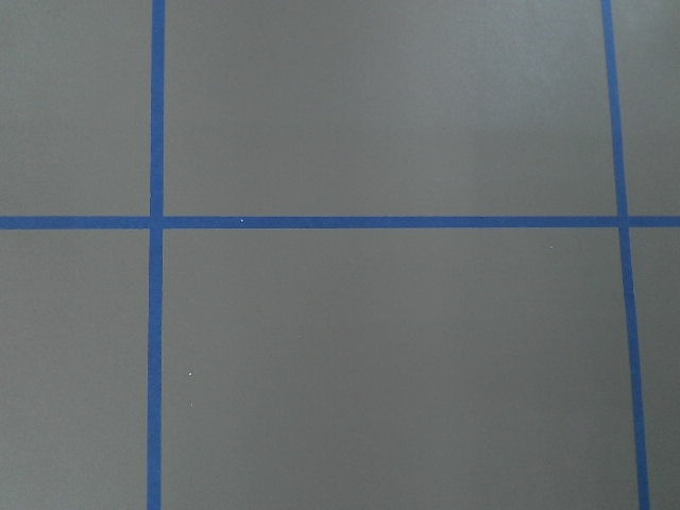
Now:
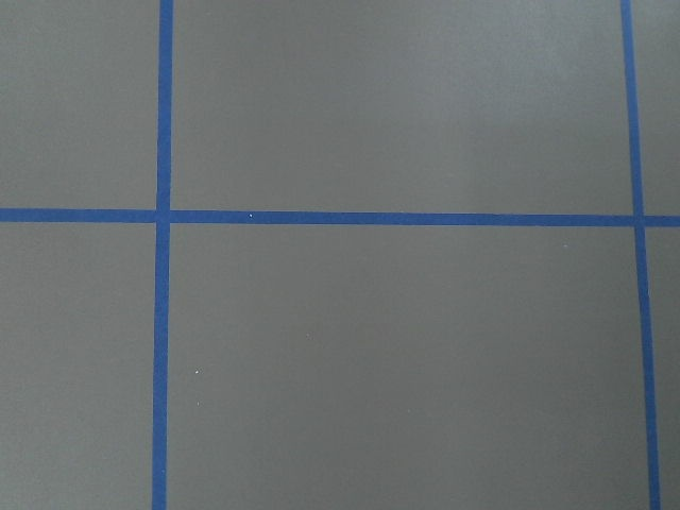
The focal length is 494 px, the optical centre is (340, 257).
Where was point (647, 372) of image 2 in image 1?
[634, 370]
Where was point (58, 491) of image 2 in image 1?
[55, 492]
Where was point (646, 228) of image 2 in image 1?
[630, 229]
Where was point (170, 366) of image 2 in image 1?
[164, 368]
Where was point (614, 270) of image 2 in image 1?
[600, 270]
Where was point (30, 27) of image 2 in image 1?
[26, 40]
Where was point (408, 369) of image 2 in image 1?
[398, 369]
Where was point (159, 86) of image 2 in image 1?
[152, 96]
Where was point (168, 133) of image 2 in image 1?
[160, 141]
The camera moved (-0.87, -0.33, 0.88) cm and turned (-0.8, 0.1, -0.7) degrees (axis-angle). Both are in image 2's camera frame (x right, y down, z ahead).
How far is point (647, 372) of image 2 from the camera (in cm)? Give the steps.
In image 1: (634, 370)
Lens distortion: small
With the camera's turn undone = (634, 370) rotated by (0.8, -0.1, 0.7) degrees = (631, 366)
Shift in x = 631 - 647 = -16 px
Pixels from centre = 631 - 340 = 291 px
Depth = (focal length * move right - pixels from centre * move ahead) / shift = (494 * (-0.87) - 291 * 0.88) / (-16) = (-429.78 - 256.08) / (-16) = -685.86 / (-16) = 42.9 cm
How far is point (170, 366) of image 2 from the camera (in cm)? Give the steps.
In image 1: (164, 368)
Lens distortion: small
With the camera's turn undone = (164, 368) rotated by (0.8, -0.1, 0.7) degrees = (162, 359)
Shift in x = 162 - 170 = -8 px, too small to triangulate
Depth by eye ≈ 36.6 cm
